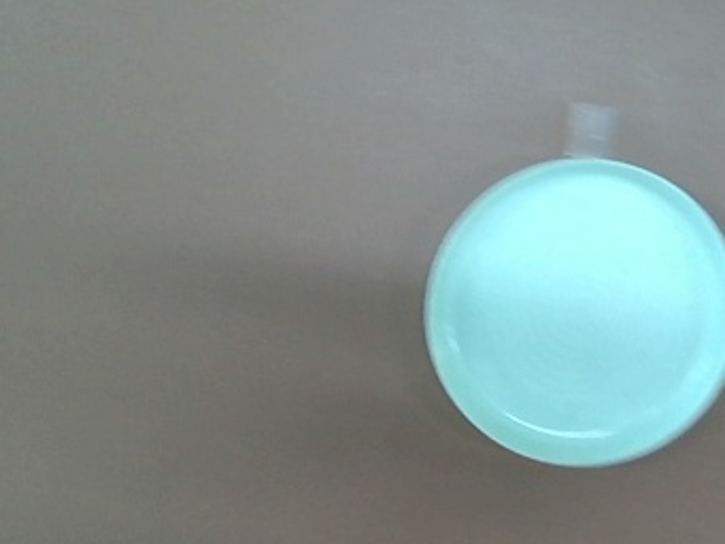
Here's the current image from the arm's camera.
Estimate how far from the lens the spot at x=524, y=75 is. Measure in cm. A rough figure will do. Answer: It's about 48 cm away.
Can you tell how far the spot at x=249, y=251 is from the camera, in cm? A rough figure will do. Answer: It's about 51 cm away.
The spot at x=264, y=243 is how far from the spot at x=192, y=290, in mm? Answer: 54 mm or so.
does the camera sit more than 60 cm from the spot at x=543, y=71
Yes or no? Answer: No
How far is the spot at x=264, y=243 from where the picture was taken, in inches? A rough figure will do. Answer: Maybe 20 in.
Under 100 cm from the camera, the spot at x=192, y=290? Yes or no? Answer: Yes
